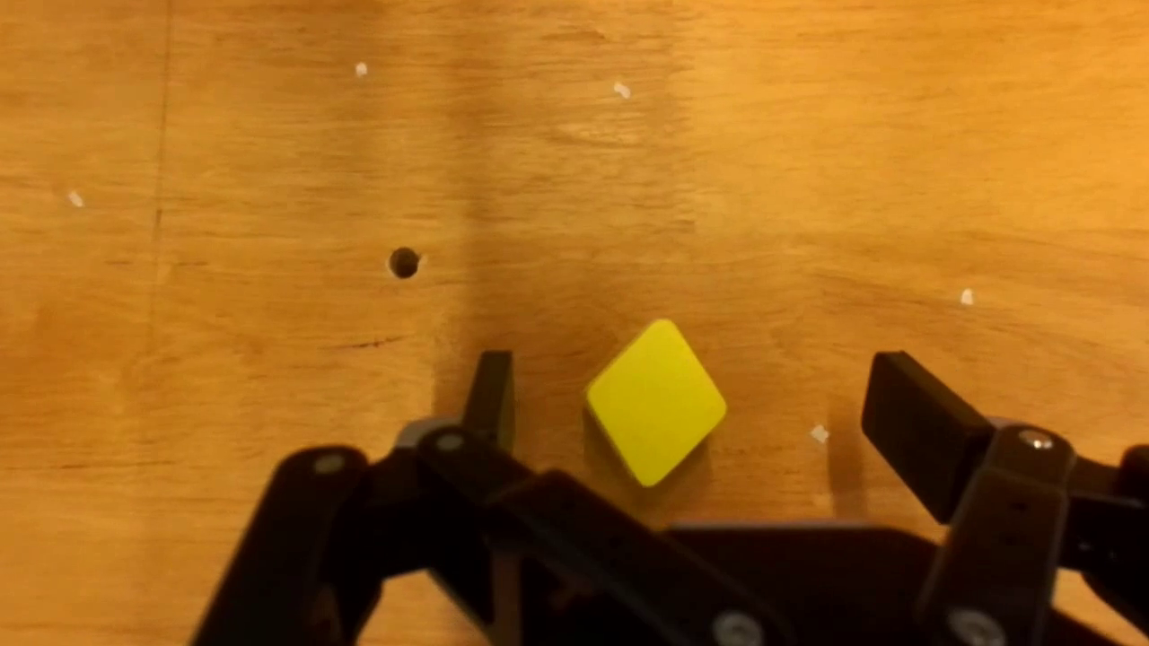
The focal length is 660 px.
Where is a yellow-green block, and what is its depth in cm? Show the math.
Pixel: (656, 402)
Edge pixels: (615, 358), (696, 445)
Apparent size = sqrt((696 - 615)^2 + (445 - 358)^2) = 119 px
Real size ≈ 3.2 cm
Depth = focal length * real size / apparent size = 660 * 3.2 / 119 = 17.7 cm
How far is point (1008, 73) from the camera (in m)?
0.202
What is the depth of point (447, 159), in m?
0.208
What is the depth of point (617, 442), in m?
0.177
